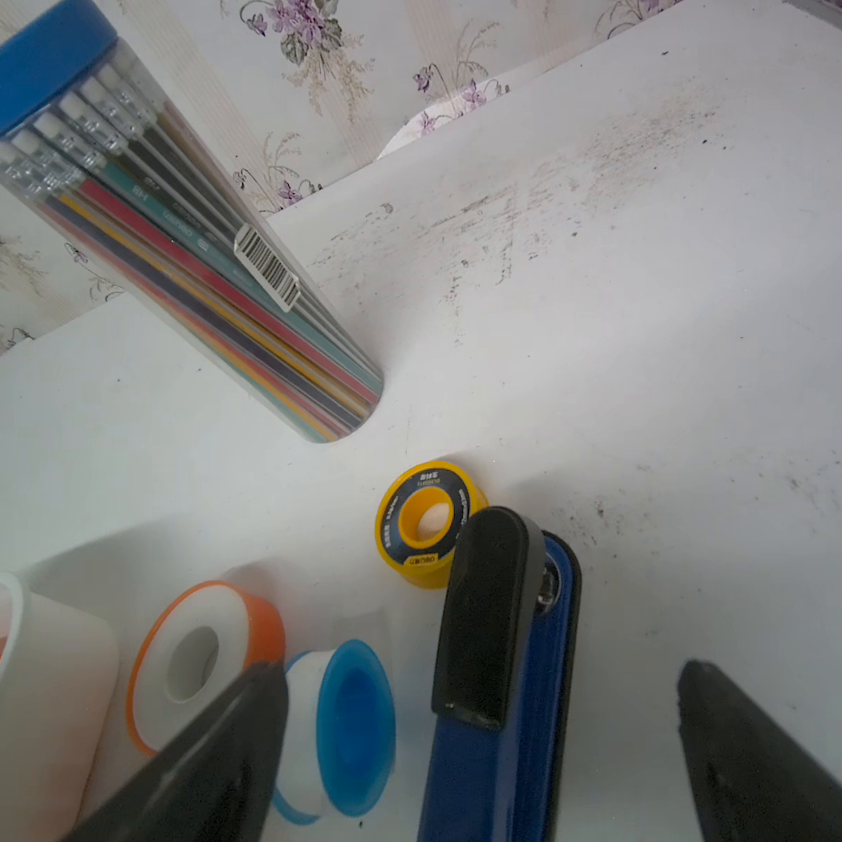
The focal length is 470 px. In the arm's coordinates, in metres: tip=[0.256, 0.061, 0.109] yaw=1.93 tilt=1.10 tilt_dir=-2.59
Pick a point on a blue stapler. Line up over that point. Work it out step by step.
Blue stapler: at (494, 730)
Where the gripper would land: (573, 726)
Error right in the picture ≈ -0.014 m
Error up in the picture ≈ -0.004 m
Picture right, in the arm's axes = (cos(yaw), sin(yaw)) = (cos(1.93), sin(1.93)) = (-0.352, 0.936)
Picture up, in the arm's axes = (-sin(yaw), cos(yaw)) = (-0.936, -0.352)
Move = error right × picture right + error up × picture up = -0.014 × (-0.352, 0.936) + (-0.004) × (-0.936, -0.352) = (0.009, -0.012) m
Target = tip + move = (0.256, 0.061) + (0.009, -0.012) = (0.265, 0.049) m
Length of the move = √(0.009² + (-0.012)²) = 0.015 m
Already lined up (within 0.02 m)? 0.015 < 0.02, so yes
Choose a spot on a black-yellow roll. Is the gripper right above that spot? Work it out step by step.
Black-yellow roll: at (423, 520)
Where the gripper would land: (573, 726)
Error right in the picture ≈ -0.062 m
Error up in the picture ≈ 0.081 m
Picture right, in the arm's axes = (cos(yaw), sin(yaw)) = (cos(1.93), sin(1.93)) = (-0.352, 0.936)
Picture up, in the arm's axes = (-sin(yaw), cos(yaw)) = (-0.936, -0.352)
Move = error right × picture right + error up × picture up = -0.062 × (-0.352, 0.936) + 0.081 × (-0.936, -0.352) = (-0.054, -0.087) m
Target = tip + move = (0.256, 0.061) + (-0.054, -0.087) = (0.202, -0.026) m
Length of the move = √((-0.054)² + (-0.087)²) = 0.102 m
Lined up (within 0.02 m)? 0.102 ≥ 0.02, so no
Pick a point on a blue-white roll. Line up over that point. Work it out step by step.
Blue-white roll: at (347, 722)
Where the gripper would land: (573, 726)
Error right in the picture ≈ -0.076 m
Error up in the picture ≈ 0.000 m
Picture right, in the arm's axes = (cos(yaw), sin(yaw)) = (cos(1.93), sin(1.93)) = (-0.352, 0.936)
Picture up, in the arm's axes = (-sin(yaw), cos(yaw)) = (-0.936, -0.352)
Move = error right × picture right + error up × picture up = -0.076 × (-0.352, 0.936) + 0.000 × (-0.936, -0.352) = (0.027, -0.071) m
Target = tip + move = (0.256, 0.061) + (0.027, -0.071) = (0.283, -0.010) m
Length of the move = √(0.027² + (-0.071)²) = 0.076 m
Already lined up (within 0.02 m)? 0.076 ≥ 0.02, so no
